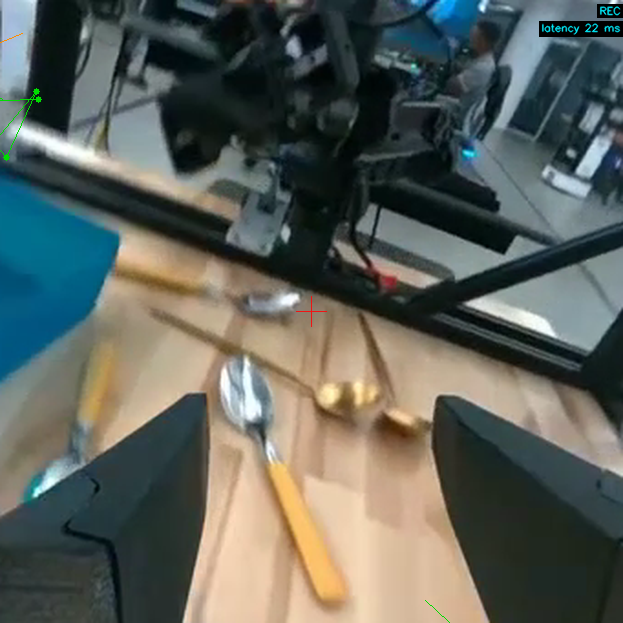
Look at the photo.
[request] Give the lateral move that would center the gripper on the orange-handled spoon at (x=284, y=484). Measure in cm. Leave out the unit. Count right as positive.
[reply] -0.2
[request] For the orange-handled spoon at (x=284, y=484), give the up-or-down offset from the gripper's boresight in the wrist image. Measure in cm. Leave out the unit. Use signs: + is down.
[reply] 17.5
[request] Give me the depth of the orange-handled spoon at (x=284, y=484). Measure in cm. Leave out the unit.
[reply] 37.8
